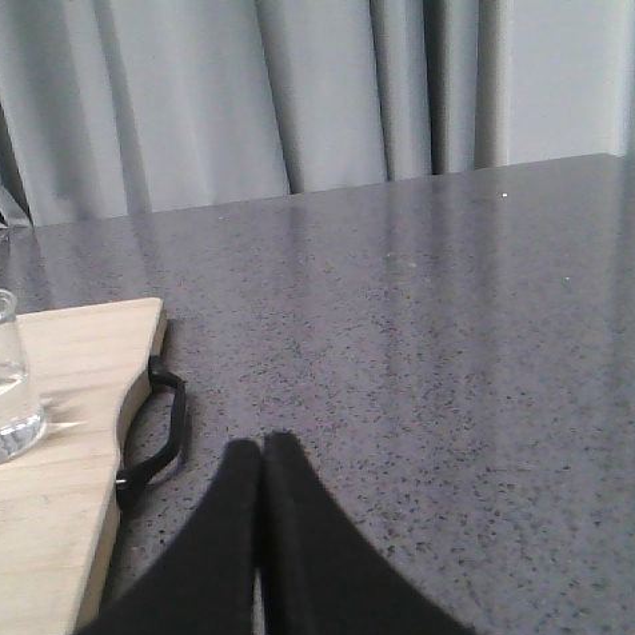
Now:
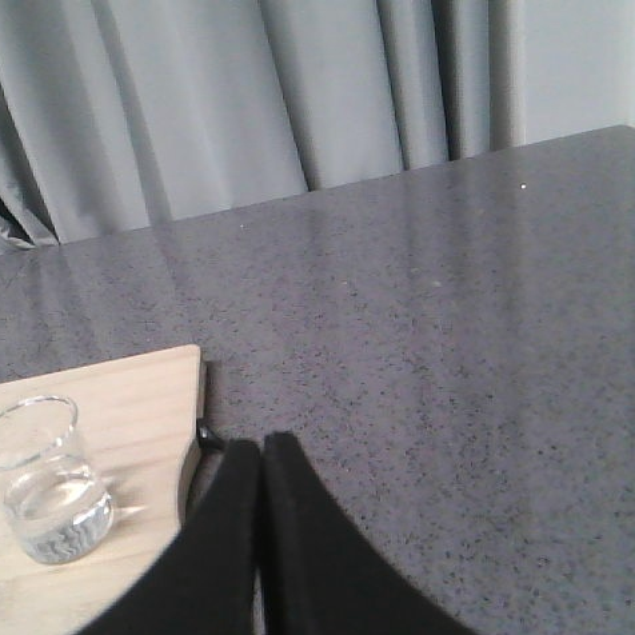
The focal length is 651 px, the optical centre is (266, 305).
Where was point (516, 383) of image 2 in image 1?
[487, 342]
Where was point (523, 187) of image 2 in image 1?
[504, 196]
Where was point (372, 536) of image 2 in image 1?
[325, 463]
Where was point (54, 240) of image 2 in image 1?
[27, 222]
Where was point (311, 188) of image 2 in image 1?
[293, 192]
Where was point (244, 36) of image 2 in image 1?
[238, 32]
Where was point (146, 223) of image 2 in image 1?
[124, 212]
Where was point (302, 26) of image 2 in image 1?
[296, 29]
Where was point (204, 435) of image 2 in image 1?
[156, 372]
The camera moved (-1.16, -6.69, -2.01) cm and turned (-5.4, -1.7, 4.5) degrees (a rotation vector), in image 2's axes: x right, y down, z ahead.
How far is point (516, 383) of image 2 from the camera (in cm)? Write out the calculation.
Same point in image 1: (487, 342)
Lens distortion: small
Without the rotation = (487, 342) rotated by (5.4, 1.7, -4.5) degrees = (509, 262)
Shift in y = 262 - 383 = -121 px
Pixels from centre = 262 - 305 = -43 px
Depth = (focal length * move down - pixels from centre * move ahead) / shift = (651 * (-6.69) - (-43) * (-2.01)) / (-121) = (-4355.19 - 86.43) / (-121) = -4441.62 / (-121) = 36.7 cm
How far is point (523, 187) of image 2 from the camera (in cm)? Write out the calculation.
Same point in image 1: (504, 196)
Lens distortion: small
Without the rotation = (504, 196) rotated by (5.4, 1.7, -4.5) degrees = (520, 110)
Shift in y = 110 - 187 = -77 px
Pixels from centre = 110 - 305 = -195 px
Depth = (focal length * move down - pixels from centre * move ahead) / shift = (651 * (-6.69) - (-195) * (-2.01)) / (-77) = (-4355.19 - 391.95) / (-77) = -4747.14 / (-77) = 61.7 cm
